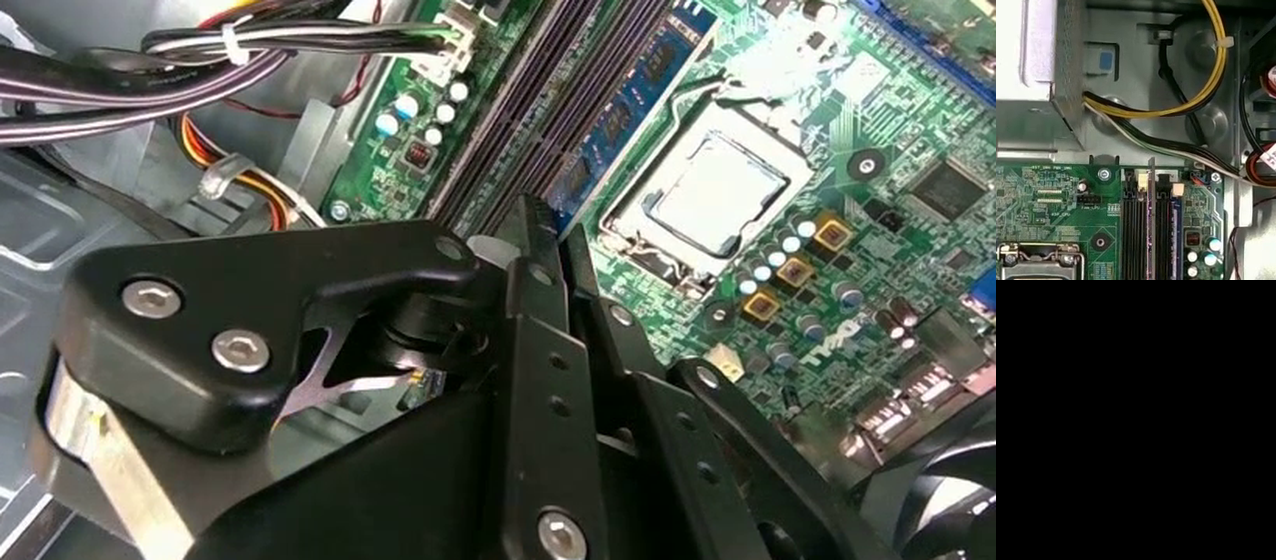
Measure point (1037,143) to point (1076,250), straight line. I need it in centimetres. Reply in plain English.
I get 7.1 centimeters.
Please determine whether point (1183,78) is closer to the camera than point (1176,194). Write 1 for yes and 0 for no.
0
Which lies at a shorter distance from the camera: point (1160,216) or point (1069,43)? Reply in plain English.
It looks like point (1069,43) is nearer.
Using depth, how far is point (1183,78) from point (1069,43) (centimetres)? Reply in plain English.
About 13.8 centimeters apart.
